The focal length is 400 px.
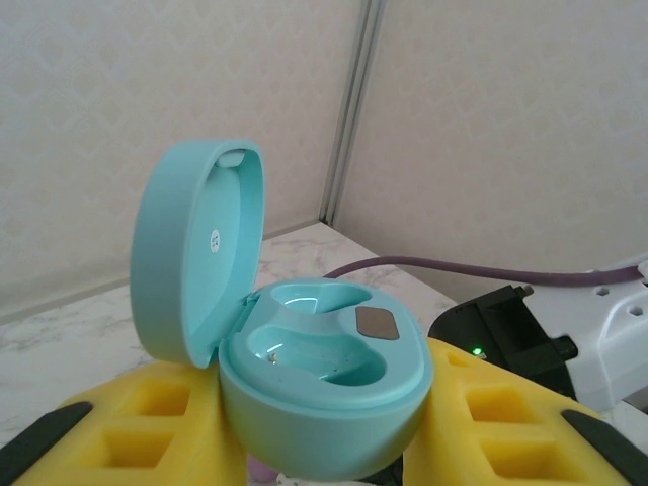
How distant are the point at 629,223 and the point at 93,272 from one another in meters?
0.840

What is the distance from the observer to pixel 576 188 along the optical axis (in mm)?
645

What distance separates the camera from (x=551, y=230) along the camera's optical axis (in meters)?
0.688

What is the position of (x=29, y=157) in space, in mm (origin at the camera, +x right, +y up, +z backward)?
(-355, 104, -478)

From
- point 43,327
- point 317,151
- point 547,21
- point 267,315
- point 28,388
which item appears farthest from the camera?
point 317,151

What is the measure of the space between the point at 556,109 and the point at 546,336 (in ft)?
1.862

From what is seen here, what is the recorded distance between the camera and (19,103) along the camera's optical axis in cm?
44.5

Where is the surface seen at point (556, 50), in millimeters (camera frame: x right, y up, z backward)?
(367, 300, -613)

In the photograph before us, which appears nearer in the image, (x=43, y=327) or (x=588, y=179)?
(x=43, y=327)

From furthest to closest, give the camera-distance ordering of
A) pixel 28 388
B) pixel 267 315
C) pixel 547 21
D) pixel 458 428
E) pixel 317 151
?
pixel 317 151
pixel 547 21
pixel 28 388
pixel 267 315
pixel 458 428

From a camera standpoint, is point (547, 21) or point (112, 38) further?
point (547, 21)

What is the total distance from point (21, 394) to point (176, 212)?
0.517 meters

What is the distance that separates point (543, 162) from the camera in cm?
66.8

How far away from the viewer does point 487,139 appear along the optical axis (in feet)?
2.359

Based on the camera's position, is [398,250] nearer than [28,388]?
No

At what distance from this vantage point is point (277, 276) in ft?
2.395

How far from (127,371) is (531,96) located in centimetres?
73.3

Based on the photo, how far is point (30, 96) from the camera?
45.0 centimetres

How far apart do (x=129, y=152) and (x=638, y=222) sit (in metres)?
0.770

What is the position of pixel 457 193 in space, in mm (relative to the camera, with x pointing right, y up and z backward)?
(270, 97, -786)

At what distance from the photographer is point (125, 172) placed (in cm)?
57.7

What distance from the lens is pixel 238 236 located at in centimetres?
11.0

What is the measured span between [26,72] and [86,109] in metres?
0.072
